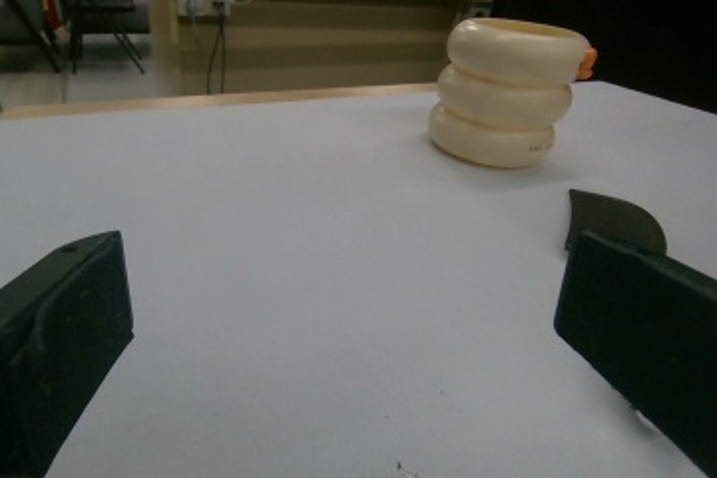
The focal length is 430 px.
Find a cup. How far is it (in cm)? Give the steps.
Position in the image: (518, 60)
Opposite edges: (441, 76), (569, 107)
Span in pixels = sqrt((569 - 441)**2 + (107 - 76)**2) = 132 px
True span ~ 9.8 cm
Depth = focal length * true span / span in pixels = 430 * 9.8 / 132 = 31.9 cm
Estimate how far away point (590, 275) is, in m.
0.086
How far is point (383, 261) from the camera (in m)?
0.233
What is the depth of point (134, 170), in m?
0.295
